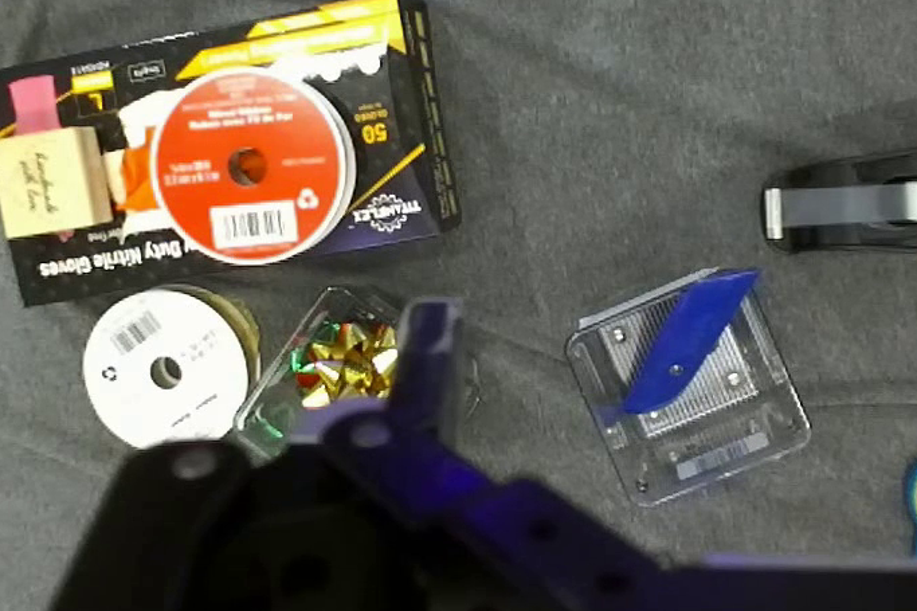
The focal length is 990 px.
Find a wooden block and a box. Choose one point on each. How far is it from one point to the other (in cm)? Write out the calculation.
Wooden block: pixel (46, 163), depth ≈ 51.2 cm
Box: pixel (351, 42), depth ≈ 51.6 cm
Gap in the image plane ≈ 17.0 cm
Depth gap = 51.6 - 51.2 = 0.4 cm
Distance = √(gap in the image plane² + depth gap²) = √(17.0² + 0.4²) = 17.0 cm
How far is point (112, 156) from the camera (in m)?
0.528
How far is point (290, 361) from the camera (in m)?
0.539
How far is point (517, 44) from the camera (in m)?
0.573
